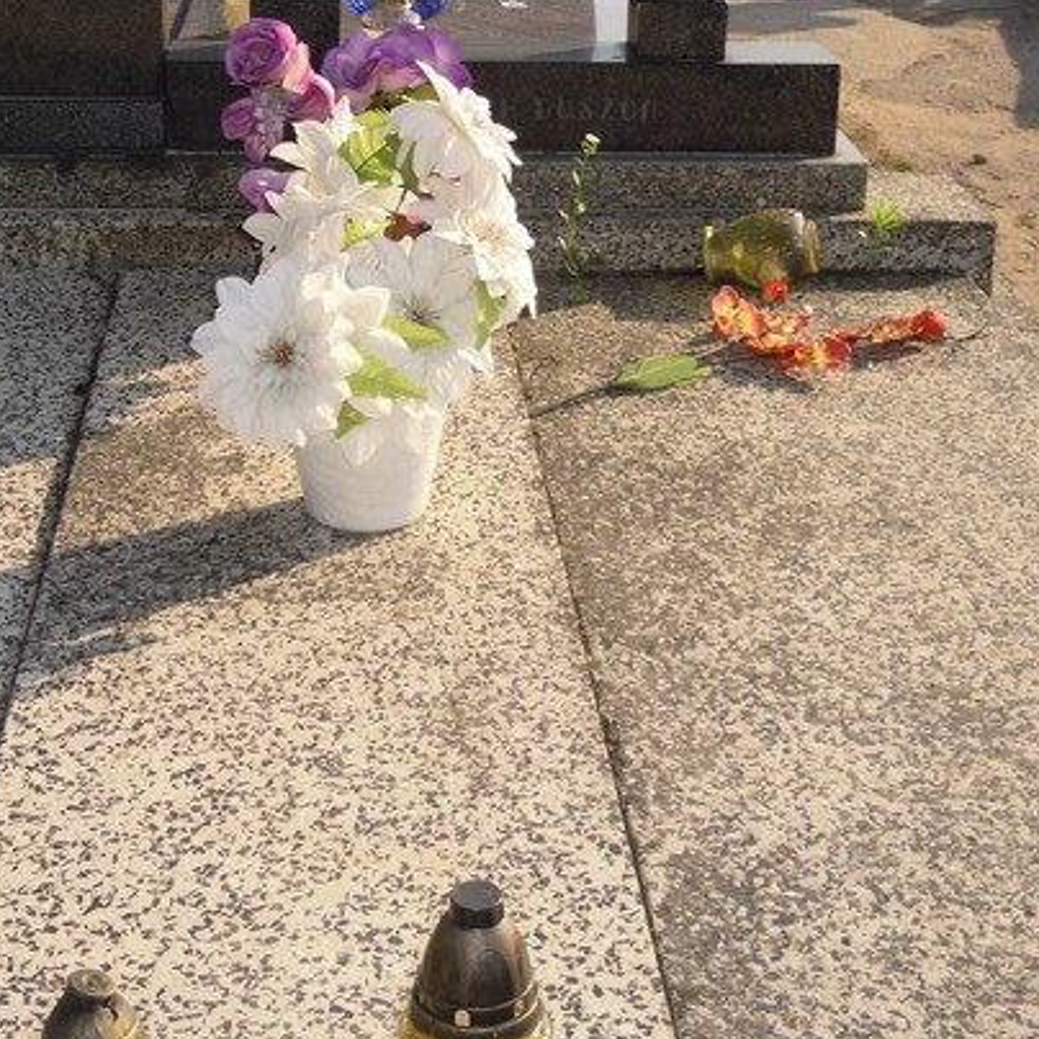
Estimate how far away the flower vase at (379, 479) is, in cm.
253.5
